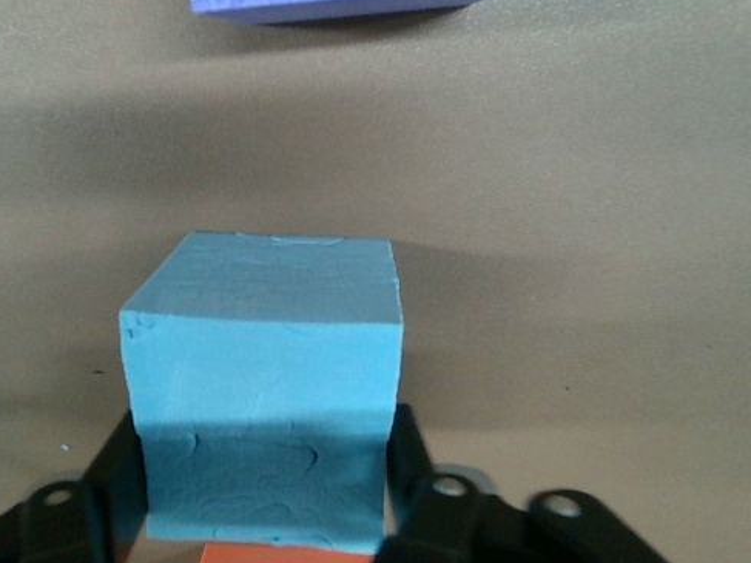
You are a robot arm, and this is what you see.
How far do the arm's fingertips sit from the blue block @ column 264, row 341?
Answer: I estimate 5.1 cm.
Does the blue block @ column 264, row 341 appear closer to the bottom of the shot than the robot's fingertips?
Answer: No.
